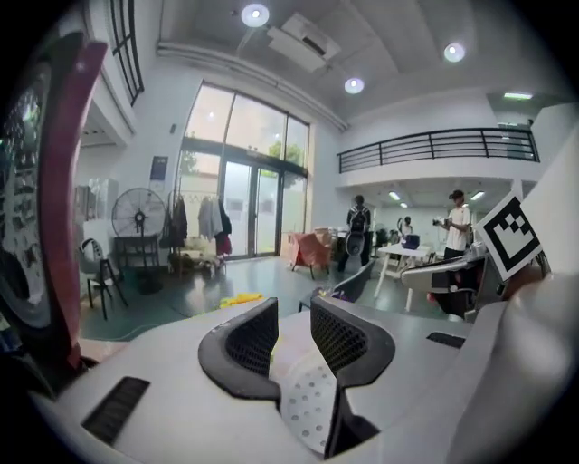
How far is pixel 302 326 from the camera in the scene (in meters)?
0.380

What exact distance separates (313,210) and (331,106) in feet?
13.183

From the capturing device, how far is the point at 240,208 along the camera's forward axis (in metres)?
3.075

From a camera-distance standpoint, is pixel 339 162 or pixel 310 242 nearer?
pixel 310 242

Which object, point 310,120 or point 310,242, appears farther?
point 310,120

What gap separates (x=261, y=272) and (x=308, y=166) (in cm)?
348.8

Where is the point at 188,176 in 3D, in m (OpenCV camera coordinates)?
(-2.139, -1.127, 2.276)

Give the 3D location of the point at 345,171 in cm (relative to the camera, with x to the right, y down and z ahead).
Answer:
(180.7, -213.3, 449.1)

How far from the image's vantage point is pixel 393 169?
3.182m

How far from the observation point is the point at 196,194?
7.575ft

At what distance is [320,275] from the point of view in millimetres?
2586

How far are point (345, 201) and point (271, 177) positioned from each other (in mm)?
3077

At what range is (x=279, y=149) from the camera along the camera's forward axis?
352.3 centimetres

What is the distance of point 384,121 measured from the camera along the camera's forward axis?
3158mm

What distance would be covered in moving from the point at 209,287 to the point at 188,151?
2673mm

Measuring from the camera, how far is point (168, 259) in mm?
1844

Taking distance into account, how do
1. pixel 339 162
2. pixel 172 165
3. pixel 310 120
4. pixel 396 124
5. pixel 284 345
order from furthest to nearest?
pixel 339 162
pixel 310 120
pixel 396 124
pixel 172 165
pixel 284 345
